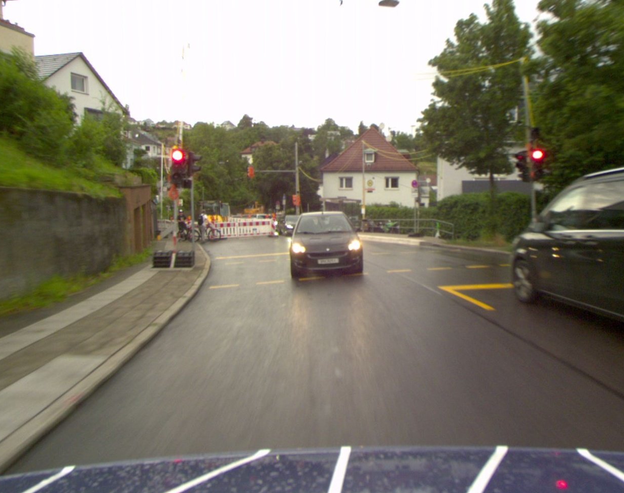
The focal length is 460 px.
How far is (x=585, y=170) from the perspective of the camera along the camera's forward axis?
15.9 m

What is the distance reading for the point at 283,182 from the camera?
51.8 metres

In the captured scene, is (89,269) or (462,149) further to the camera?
(462,149)

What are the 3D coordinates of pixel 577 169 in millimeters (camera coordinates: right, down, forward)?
(10210, -2946, 16722)

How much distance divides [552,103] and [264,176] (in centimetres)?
3775

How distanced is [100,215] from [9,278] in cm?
437

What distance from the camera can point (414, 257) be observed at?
14.5 m

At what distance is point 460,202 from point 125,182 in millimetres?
16377

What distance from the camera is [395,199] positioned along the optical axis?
49698 millimetres

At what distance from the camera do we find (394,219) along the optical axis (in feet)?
106

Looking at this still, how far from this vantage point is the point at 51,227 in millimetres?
8802

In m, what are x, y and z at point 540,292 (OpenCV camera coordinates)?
(3.19, 0.62, 6.18)

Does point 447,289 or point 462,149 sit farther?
point 462,149

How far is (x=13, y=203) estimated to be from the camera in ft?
25.0

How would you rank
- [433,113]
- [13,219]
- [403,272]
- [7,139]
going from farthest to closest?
[433,113] → [7,139] → [403,272] → [13,219]

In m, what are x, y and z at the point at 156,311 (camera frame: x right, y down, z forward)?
(-2.50, 1.04, 7.91)

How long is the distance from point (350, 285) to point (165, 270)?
201 inches

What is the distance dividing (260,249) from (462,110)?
10.2 m

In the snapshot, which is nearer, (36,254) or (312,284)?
(36,254)

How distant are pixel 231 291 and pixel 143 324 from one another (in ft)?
10.1

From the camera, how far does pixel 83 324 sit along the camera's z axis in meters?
7.00

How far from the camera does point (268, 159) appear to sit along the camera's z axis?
159ft

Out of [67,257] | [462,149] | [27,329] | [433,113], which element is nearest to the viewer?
[27,329]
